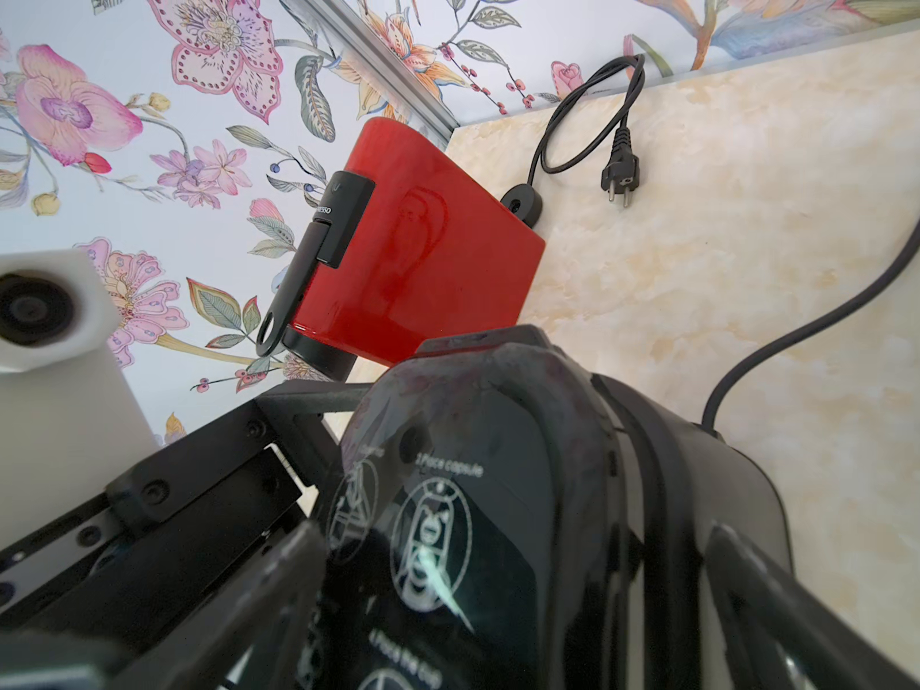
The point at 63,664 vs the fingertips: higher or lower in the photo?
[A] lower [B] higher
[A] lower
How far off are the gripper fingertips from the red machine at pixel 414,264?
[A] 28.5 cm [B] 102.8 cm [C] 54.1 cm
[A] 28.5 cm
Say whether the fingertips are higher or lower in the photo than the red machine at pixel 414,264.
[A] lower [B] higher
[A] lower
